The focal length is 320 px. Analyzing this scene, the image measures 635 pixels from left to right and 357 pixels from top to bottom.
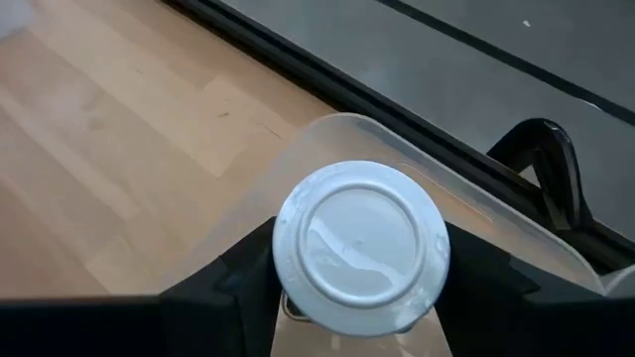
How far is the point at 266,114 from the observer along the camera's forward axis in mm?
259

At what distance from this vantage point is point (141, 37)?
0.290 meters

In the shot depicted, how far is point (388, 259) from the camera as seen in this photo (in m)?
0.082

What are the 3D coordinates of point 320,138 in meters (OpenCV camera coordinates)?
(0.002, -0.029, 0.251)

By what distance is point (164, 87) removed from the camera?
10.47 inches

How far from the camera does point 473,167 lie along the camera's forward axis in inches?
9.17

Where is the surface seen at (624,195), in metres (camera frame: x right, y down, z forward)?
(1.171, 0.078, 1.208)

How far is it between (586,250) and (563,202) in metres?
0.034

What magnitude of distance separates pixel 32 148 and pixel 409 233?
28.4 cm

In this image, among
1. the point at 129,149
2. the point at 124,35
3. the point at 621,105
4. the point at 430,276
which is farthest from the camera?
the point at 621,105

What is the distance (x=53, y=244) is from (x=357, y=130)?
0.225 metres

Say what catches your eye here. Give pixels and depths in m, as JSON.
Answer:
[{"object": "white-capped bottle", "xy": [361, 246], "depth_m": 0.083}]

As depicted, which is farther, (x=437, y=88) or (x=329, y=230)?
(x=437, y=88)

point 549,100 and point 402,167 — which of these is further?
point 549,100

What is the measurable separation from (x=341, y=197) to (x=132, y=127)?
0.225 metres

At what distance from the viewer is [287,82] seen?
274 millimetres

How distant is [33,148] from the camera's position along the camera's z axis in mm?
236

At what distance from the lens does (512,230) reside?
22.2cm
